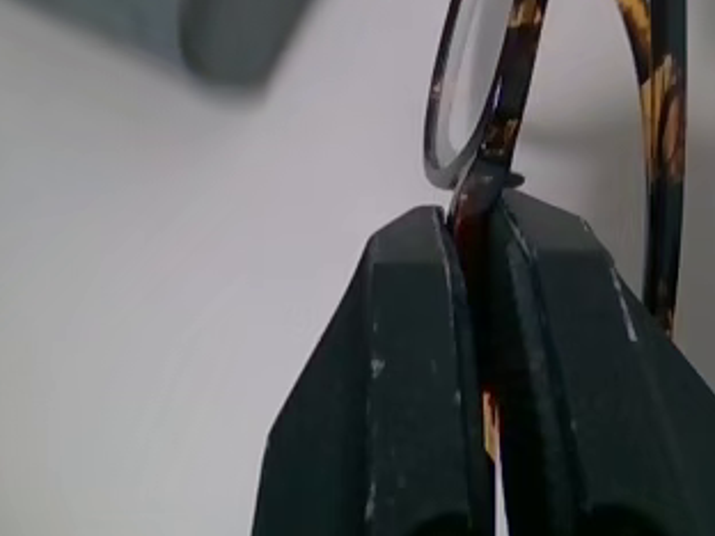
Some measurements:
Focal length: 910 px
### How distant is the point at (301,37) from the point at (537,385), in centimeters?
11.6

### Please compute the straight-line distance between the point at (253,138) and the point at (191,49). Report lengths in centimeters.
2.1

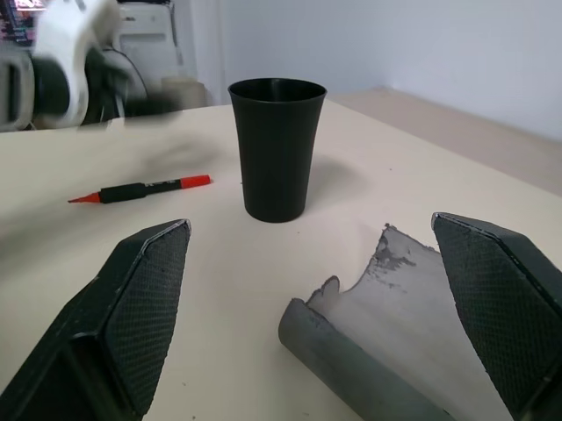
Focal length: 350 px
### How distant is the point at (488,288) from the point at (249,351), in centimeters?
15.6

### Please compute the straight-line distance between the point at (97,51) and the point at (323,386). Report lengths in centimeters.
28.1

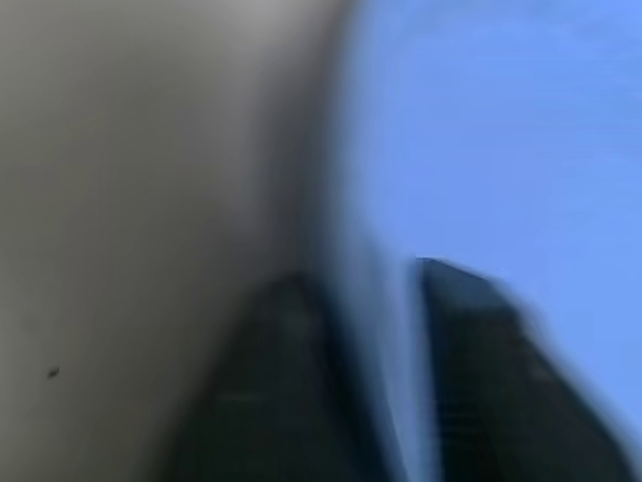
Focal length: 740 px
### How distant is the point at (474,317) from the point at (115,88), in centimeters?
6.3

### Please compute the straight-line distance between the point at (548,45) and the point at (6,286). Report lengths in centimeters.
13.7

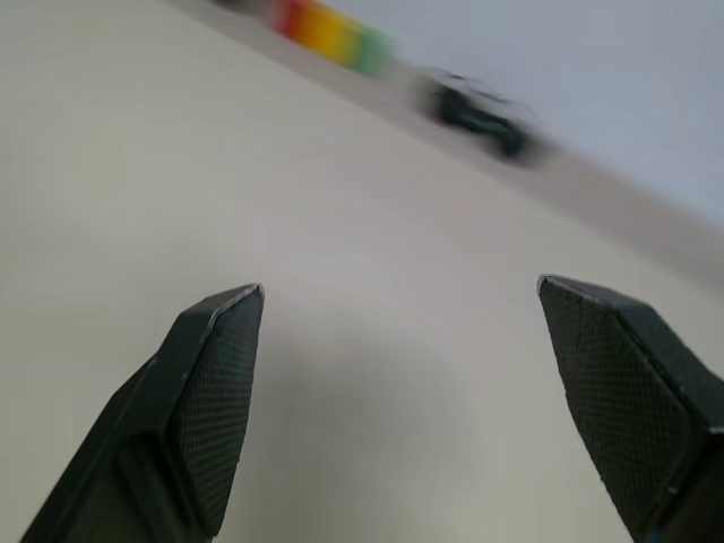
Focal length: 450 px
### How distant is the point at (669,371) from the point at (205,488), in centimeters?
7.0

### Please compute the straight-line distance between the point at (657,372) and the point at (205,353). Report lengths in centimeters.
6.6

